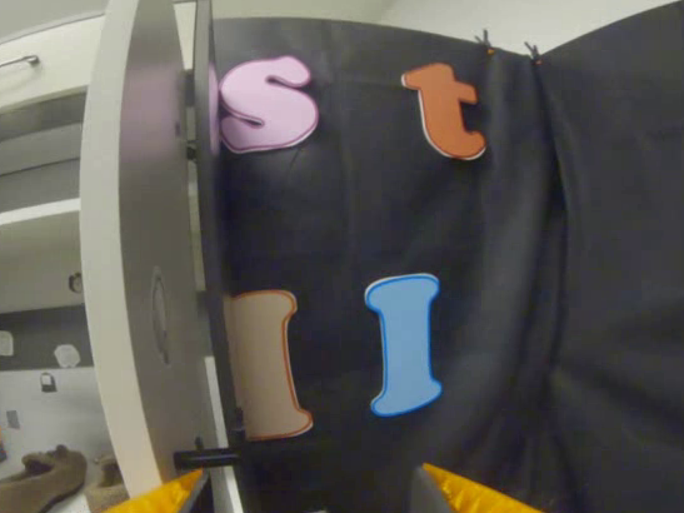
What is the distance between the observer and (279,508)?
61.2 cm

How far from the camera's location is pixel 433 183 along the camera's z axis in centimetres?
74.9

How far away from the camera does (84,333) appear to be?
57.3 centimetres

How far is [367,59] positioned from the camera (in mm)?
761

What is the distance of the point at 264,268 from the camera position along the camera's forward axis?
2.127 feet

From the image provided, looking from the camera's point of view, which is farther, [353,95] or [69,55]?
[353,95]

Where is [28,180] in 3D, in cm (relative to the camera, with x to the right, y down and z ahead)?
(-56.1, -18.4, 55.8)

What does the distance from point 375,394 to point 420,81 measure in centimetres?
72.3

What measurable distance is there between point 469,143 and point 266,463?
0.815 metres

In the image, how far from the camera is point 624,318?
68.1 centimetres

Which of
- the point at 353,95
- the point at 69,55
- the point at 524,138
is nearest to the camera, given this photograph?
the point at 69,55

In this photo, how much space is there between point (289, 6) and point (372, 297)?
1689mm

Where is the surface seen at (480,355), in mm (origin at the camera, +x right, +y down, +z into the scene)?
(278, 213, 734)

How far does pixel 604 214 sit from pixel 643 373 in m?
0.389

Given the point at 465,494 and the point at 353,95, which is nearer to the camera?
the point at 465,494

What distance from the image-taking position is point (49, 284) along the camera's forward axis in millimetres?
567

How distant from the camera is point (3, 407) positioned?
1.633ft

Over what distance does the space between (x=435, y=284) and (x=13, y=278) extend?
2.577 ft

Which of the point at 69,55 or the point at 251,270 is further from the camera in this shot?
the point at 251,270

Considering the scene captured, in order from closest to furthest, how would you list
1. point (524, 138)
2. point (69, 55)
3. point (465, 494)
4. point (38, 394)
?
point (465, 494) < point (69, 55) < point (38, 394) < point (524, 138)

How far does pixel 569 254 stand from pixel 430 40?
2.142 ft

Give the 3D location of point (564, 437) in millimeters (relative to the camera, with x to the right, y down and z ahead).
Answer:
(531, 445, 735)

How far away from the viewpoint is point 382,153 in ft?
2.381
